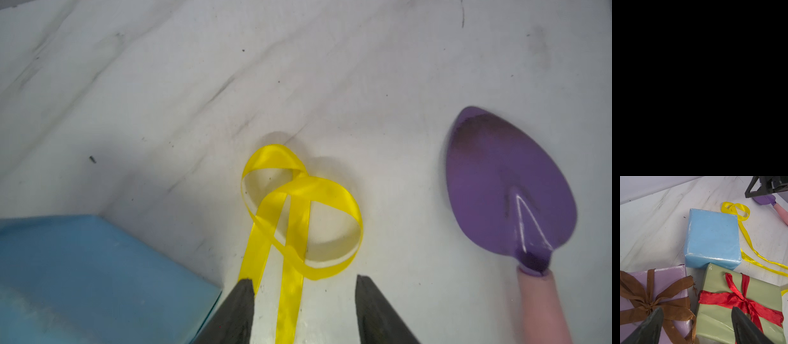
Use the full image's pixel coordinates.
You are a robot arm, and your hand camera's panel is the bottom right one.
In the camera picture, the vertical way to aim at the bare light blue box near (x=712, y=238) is up.
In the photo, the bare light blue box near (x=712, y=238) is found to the right of the gripper.
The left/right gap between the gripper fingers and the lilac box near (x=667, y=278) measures 63 millimeters left.
